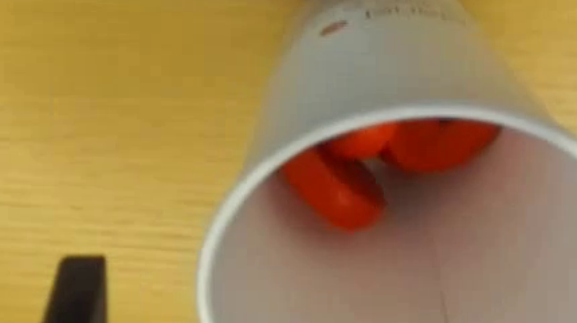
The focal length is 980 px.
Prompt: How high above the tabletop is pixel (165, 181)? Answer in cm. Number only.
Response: 0.0

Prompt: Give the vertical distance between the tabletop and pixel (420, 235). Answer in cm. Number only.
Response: 4.0

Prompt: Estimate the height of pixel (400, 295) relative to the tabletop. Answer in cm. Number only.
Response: 6.4

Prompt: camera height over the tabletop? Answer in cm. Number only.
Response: 26.9

